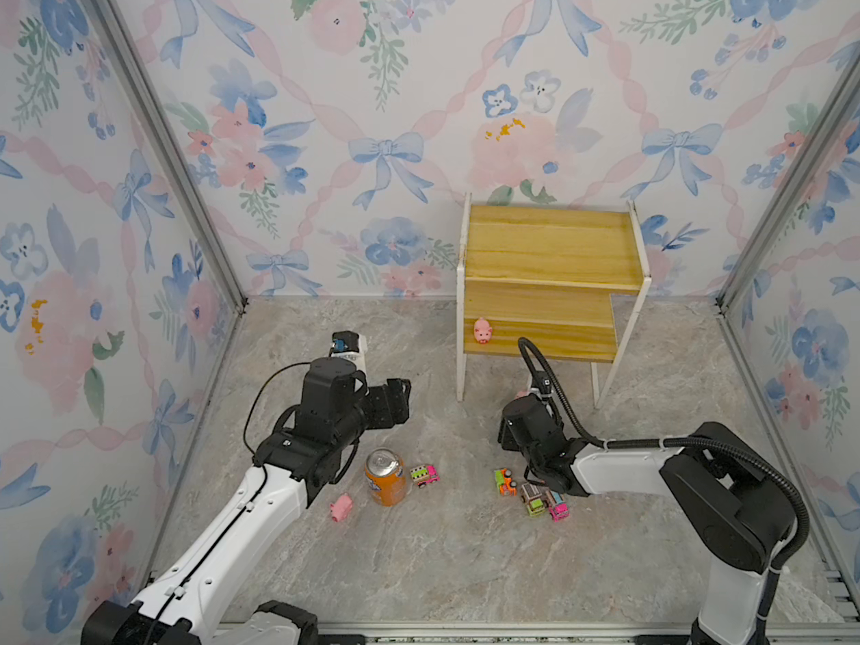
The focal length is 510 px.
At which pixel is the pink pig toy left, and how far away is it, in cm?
(343, 505), 89.1 cm
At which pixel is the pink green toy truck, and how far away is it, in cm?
(426, 474), 91.8 cm
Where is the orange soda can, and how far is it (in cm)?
(384, 475), 83.4 cm
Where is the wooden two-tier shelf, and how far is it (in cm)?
(540, 282), 79.8 cm
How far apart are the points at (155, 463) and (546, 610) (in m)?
0.734
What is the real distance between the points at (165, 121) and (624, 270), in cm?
84.6
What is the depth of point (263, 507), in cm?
51.6
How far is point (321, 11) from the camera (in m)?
0.800
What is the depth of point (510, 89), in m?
0.899
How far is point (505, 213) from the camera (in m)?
0.900
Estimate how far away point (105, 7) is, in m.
0.761
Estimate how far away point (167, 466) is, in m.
0.979
